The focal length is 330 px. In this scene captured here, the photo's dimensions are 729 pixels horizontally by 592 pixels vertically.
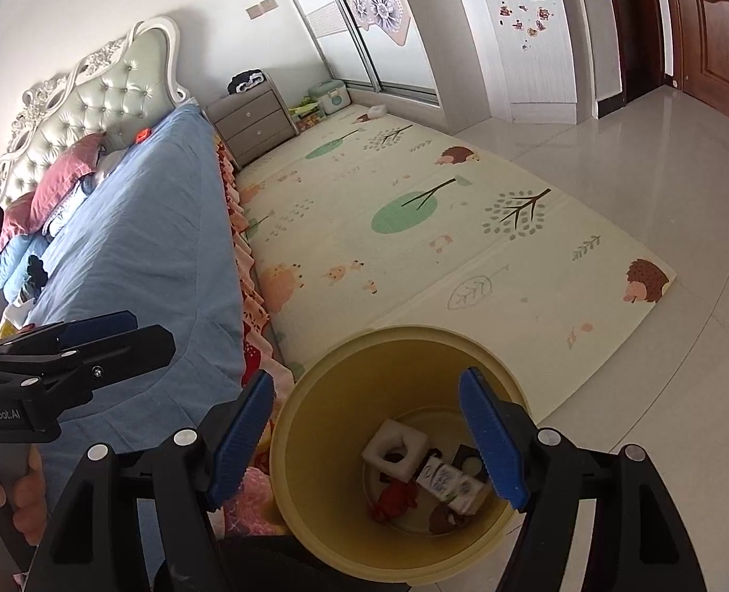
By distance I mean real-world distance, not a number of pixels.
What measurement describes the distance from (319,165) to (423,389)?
3.735ft

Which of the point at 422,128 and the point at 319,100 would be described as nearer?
the point at 422,128

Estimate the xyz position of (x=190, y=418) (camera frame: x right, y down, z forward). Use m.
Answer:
(-0.170, 0.120, 0.269)

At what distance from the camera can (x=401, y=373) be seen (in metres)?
0.45

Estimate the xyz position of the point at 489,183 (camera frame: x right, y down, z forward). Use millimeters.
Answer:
(377, -338, 888)

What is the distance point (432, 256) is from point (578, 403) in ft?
1.57

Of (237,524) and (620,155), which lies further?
(620,155)

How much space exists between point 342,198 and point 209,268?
0.65m

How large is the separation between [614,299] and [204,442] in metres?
0.73

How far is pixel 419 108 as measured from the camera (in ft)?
4.01

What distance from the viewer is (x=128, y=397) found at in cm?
21.3

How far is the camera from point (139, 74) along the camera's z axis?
124.5 centimetres

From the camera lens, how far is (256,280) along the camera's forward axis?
38.32 inches

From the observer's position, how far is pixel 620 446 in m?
0.38

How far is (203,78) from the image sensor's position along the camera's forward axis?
1541mm

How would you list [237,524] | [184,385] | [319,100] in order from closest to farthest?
[237,524]
[184,385]
[319,100]

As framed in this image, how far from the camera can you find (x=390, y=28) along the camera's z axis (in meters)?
1.01

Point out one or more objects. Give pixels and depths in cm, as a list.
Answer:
- red scrap (395, 501): 46.0 cm
